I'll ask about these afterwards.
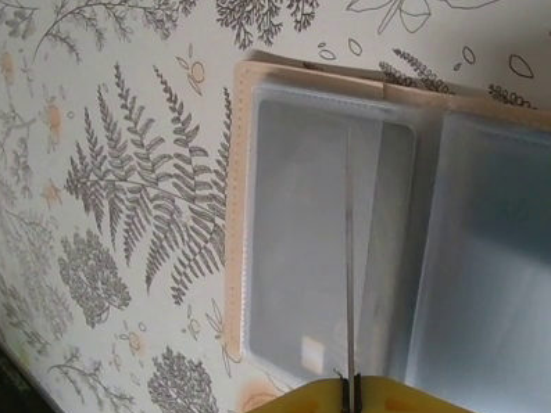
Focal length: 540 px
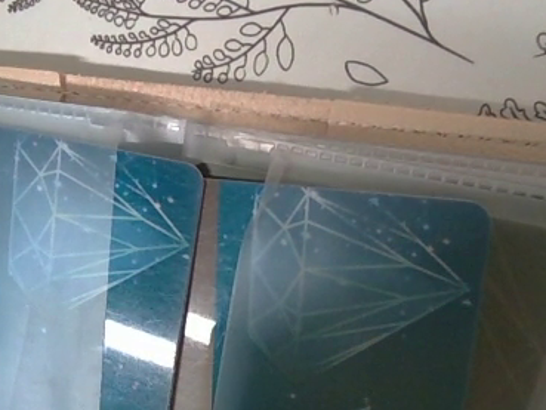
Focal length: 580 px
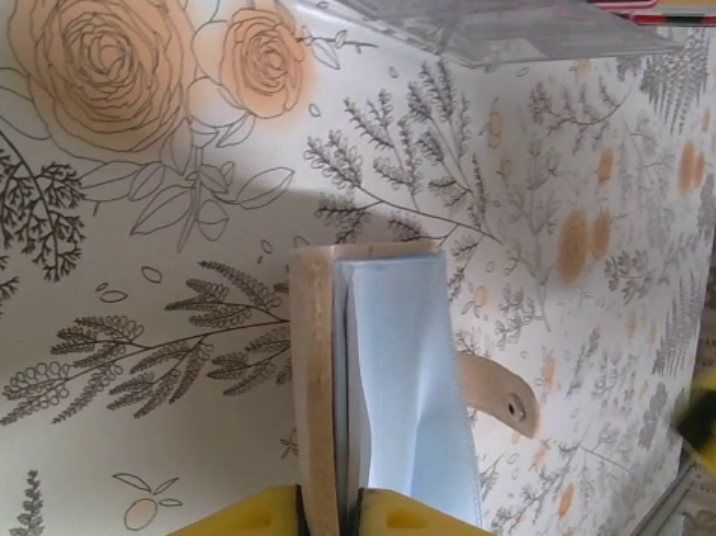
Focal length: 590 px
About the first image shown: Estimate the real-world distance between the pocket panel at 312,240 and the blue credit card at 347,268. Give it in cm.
1.7 centimeters.

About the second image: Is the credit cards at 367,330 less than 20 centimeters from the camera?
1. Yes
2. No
1. Yes

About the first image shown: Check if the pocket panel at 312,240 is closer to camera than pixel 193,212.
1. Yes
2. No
1. Yes

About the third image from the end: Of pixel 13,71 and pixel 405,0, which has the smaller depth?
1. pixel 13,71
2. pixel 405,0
2. pixel 405,0

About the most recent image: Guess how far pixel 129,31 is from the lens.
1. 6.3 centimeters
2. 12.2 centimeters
2. 12.2 centimeters

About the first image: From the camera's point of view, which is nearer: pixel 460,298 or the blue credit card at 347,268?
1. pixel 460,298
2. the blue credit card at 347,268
1. pixel 460,298

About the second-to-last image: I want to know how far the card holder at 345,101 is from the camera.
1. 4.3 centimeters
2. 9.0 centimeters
2. 9.0 centimeters

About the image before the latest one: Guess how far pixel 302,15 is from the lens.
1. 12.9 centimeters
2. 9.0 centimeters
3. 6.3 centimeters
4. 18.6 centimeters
2. 9.0 centimeters

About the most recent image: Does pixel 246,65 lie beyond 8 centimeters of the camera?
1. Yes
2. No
1. Yes

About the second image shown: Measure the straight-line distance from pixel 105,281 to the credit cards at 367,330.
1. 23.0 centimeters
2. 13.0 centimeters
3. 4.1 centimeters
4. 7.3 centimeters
3. 4.1 centimeters

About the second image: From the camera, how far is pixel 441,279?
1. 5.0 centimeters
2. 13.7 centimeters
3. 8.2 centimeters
3. 8.2 centimeters

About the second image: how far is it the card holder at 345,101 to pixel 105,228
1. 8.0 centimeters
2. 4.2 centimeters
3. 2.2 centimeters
2. 4.2 centimeters

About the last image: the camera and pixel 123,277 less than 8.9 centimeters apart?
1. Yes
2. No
2. No

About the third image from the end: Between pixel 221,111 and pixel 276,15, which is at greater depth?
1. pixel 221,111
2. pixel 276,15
1. pixel 221,111

